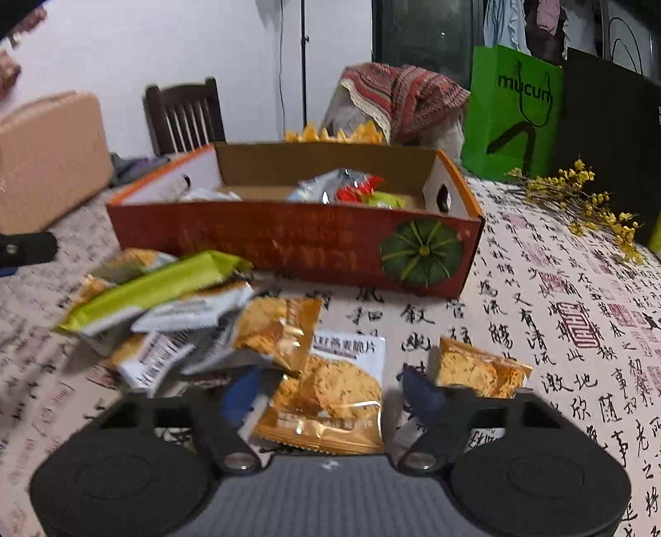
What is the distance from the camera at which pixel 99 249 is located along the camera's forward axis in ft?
0.999

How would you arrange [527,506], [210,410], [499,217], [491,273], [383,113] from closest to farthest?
[527,506] < [210,410] < [491,273] < [499,217] < [383,113]

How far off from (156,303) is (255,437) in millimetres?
105

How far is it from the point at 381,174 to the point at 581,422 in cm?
36.6

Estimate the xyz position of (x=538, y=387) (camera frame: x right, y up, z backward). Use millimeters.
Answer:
(135, -58, -161)

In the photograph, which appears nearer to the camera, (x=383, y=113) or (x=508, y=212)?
(x=508, y=212)

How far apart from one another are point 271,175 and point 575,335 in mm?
420

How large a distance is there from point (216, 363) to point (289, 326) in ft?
0.159

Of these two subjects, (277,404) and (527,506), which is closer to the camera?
(527,506)

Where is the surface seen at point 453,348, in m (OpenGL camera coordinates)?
(0.070, -0.029, -0.165)

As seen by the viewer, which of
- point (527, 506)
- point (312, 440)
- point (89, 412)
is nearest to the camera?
point (527, 506)

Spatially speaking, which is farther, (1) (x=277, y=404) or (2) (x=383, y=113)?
(2) (x=383, y=113)

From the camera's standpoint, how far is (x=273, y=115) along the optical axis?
1.663 metres

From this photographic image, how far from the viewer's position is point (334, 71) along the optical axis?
1.427m

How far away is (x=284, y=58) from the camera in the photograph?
4.371 feet

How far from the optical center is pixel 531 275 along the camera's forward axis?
257 mm

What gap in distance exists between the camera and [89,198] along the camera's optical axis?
0.469m

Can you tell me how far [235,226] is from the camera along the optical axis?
21.8cm

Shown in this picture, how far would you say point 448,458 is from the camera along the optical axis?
5.6cm

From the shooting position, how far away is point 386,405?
16.0 cm

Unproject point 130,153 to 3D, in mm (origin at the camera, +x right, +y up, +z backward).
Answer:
(-605, 435, -705)

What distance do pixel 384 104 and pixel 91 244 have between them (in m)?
1.035

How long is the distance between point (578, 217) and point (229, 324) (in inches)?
21.25
